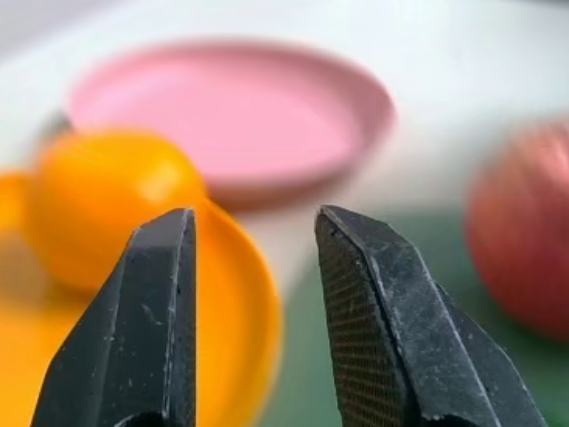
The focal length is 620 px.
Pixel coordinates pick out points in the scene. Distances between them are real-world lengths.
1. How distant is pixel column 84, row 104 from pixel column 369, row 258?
319 mm.
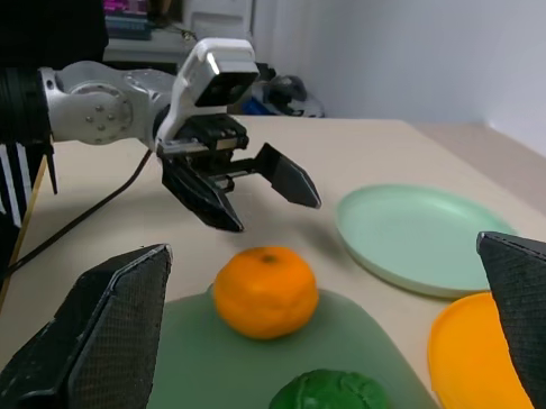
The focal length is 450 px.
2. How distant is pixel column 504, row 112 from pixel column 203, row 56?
703 mm.
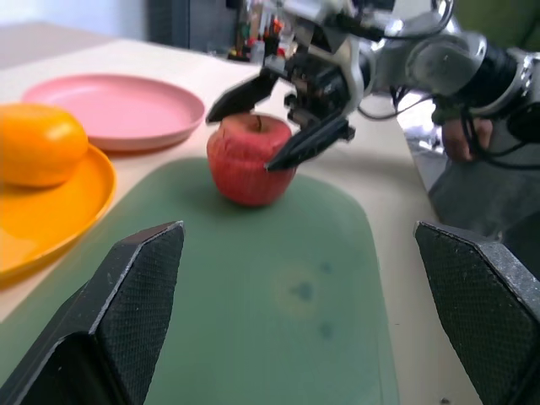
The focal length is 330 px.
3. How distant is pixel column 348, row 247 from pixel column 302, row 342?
100 mm.
